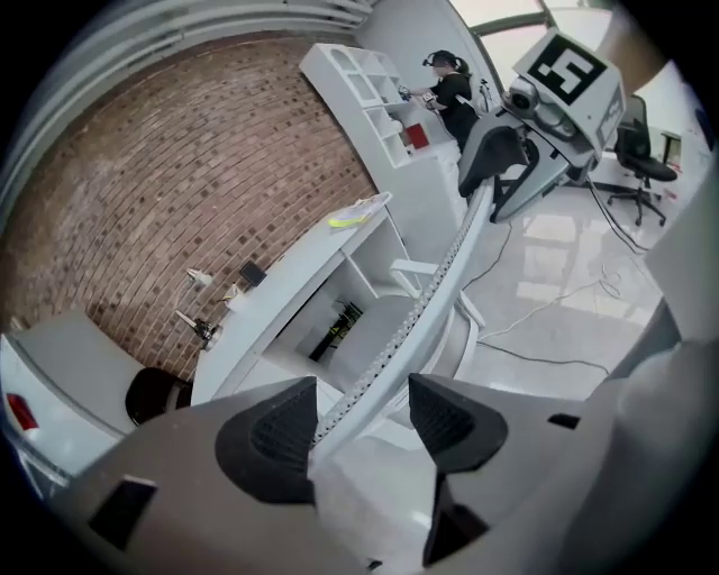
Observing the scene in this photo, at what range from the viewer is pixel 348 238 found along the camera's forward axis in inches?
24.92

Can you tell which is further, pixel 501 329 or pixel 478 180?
pixel 501 329

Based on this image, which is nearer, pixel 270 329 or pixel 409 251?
pixel 270 329

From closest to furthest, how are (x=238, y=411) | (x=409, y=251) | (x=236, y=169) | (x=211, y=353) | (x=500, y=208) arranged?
(x=238, y=411) → (x=500, y=208) → (x=211, y=353) → (x=236, y=169) → (x=409, y=251)

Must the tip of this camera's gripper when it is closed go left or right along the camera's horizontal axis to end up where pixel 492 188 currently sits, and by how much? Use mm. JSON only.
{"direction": "right", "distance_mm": 133}

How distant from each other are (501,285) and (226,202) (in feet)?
5.653

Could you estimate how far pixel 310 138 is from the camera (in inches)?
38.29

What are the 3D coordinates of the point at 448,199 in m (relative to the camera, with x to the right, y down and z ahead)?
(0.632, -0.655, 1.083)

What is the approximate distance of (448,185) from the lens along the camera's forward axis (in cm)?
103.3

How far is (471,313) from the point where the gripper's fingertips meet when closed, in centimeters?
51.8

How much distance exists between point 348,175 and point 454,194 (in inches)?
33.72

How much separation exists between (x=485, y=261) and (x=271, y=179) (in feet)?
5.149

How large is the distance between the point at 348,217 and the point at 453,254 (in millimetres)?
655

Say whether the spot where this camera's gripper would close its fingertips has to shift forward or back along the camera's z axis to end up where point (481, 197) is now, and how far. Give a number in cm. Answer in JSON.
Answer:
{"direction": "forward", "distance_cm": 3.1}

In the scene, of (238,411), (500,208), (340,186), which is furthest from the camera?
(340,186)

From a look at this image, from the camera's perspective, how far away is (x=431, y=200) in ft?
3.869

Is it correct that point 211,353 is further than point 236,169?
No

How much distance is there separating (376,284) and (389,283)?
0.434ft

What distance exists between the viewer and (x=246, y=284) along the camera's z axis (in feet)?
2.979

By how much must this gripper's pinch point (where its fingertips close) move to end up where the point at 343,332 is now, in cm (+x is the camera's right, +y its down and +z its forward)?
(-15.8, 29.2, 116.4)

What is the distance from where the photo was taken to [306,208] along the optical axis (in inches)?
42.45

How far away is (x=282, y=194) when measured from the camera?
3.133ft

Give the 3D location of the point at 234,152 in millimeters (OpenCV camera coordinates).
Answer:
(-759, -807, 693)

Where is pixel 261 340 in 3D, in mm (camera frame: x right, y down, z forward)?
(-342, 178, 508)

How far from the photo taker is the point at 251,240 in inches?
35.00

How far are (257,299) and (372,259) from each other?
77.9 cm

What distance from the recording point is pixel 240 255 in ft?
2.839
